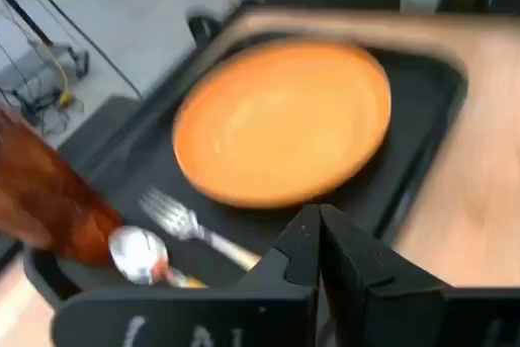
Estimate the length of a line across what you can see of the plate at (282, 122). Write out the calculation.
Actual size: about 26.4 cm
Edge pixels: (177, 156), (390, 90)
Size in the image = sqrt((390 - 177)^2 + (156 - 90)^2) = 223 px
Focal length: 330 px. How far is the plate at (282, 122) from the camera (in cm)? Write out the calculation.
Depth = focal length * actual size / size in the image = 330 * 26.4 / 223 = 39.1 cm
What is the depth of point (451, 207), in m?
0.303
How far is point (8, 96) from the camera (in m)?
2.082
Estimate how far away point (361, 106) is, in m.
0.396
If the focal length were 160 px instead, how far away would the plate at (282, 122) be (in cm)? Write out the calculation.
Depth = focal length * actual size / size in the image = 160 * 26.4 / 223 = 18.9 cm
